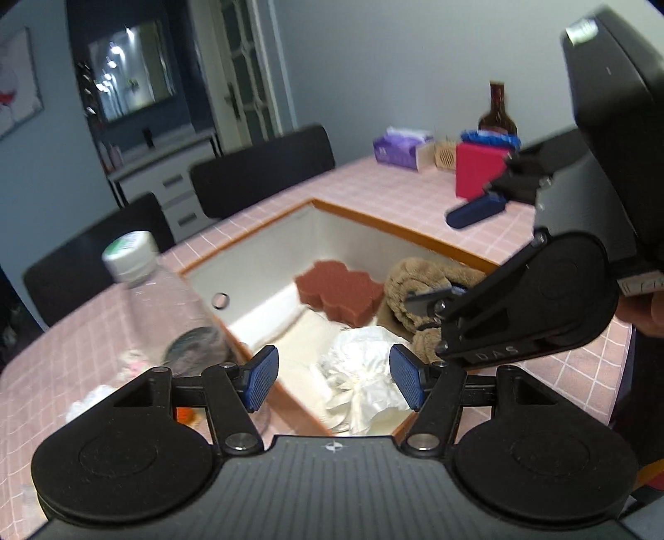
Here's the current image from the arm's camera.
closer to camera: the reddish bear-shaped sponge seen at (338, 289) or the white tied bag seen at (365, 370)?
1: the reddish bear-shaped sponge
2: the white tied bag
2: the white tied bag
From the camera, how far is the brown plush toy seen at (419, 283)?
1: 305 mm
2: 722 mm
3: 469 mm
1: 305 mm
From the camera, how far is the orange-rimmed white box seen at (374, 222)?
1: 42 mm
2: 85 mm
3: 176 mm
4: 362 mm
4: 362 mm
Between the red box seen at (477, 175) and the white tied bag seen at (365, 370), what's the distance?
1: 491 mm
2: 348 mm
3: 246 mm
1: 491 mm
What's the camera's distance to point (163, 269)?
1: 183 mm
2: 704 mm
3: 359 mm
1: 183 mm
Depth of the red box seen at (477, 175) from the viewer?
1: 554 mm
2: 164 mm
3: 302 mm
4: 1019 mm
1: 554 mm
